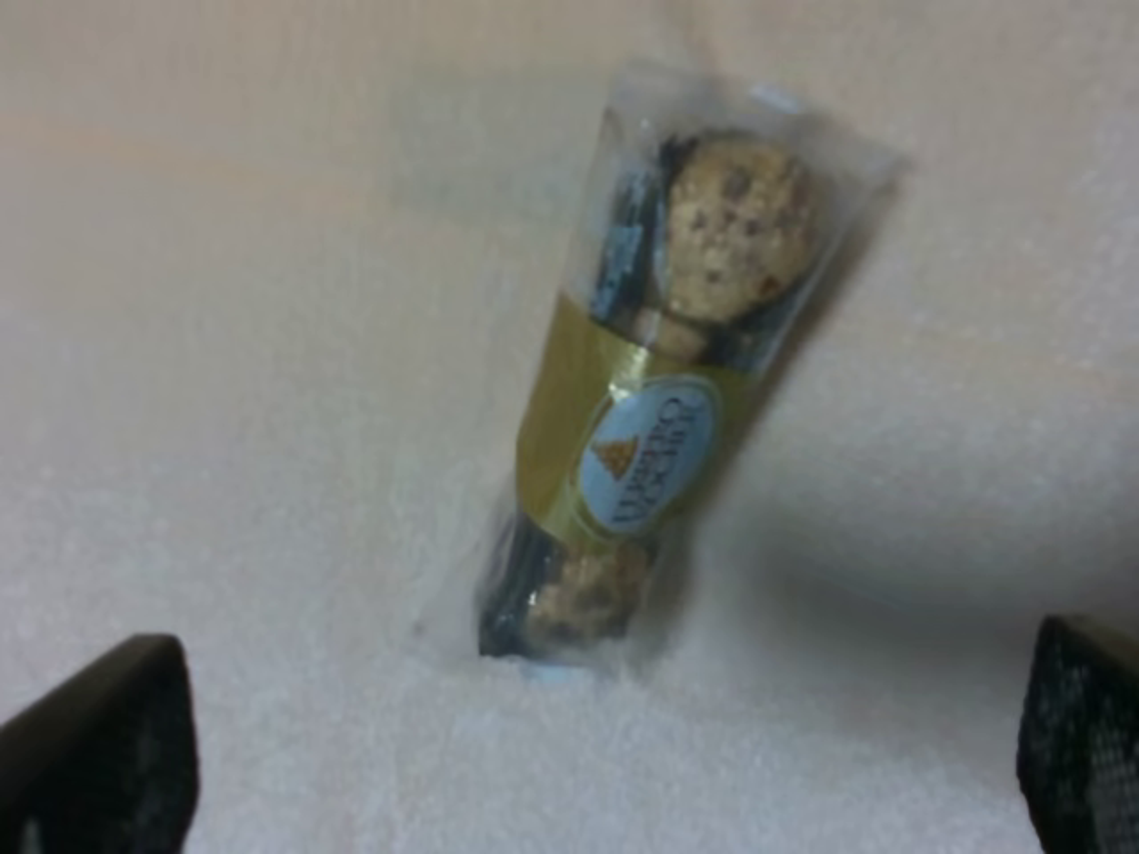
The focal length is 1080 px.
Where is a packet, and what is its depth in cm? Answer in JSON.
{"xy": [725, 194], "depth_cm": 19.8}
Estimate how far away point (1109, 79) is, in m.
0.207
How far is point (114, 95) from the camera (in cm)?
23.4
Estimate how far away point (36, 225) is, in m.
0.246
